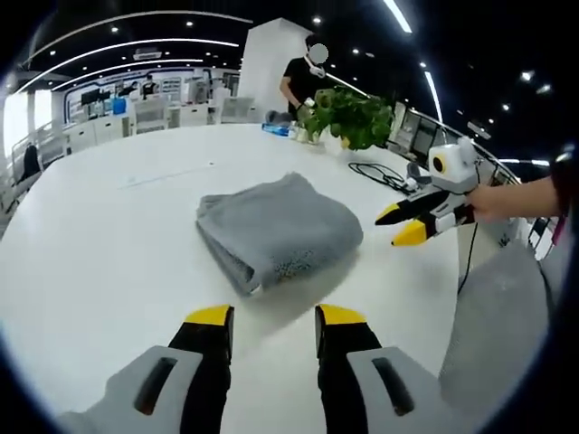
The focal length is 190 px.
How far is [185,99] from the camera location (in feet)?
8.455

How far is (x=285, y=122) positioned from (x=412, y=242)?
2.679 feet

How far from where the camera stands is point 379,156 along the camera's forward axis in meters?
1.025

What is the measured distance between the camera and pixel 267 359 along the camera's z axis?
5.28 inches

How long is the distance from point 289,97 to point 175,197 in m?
1.460

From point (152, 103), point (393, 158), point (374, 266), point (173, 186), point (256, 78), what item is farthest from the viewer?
point (256, 78)

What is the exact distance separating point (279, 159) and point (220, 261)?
1.347ft

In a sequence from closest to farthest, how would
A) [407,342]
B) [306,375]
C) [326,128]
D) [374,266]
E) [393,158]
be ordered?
[306,375], [407,342], [374,266], [326,128], [393,158]

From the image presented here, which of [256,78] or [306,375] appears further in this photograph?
[256,78]

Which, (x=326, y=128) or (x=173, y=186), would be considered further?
(x=326, y=128)

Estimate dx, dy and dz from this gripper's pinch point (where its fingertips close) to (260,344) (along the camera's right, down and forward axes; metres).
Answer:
(-0.017, 0.061, 0.020)

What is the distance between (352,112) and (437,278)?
1.989 feet

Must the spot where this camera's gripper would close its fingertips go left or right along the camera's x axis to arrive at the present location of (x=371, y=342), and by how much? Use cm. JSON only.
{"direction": "right", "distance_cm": 4.3}

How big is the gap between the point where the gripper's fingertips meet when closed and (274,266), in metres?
0.037

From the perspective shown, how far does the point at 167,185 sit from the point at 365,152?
3.412 feet

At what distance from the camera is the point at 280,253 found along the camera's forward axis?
168 millimetres

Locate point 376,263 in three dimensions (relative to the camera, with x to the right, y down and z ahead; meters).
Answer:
(0.142, 0.065, 0.258)

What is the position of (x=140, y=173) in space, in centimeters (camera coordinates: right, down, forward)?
(-33.8, -11.3, 35.7)

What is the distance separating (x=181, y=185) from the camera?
337mm

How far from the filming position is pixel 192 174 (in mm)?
385

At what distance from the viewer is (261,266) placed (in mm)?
156

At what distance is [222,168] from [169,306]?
35.1cm

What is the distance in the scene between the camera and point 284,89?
1.356m

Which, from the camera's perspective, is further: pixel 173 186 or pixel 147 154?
pixel 147 154

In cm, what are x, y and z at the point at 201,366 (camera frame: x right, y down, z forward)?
(-2.9, 5.2, 4.9)

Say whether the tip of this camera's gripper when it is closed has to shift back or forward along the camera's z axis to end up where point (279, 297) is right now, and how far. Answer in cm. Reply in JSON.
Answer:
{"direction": "forward", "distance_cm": 6.6}

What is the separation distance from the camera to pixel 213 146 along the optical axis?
56.8 cm
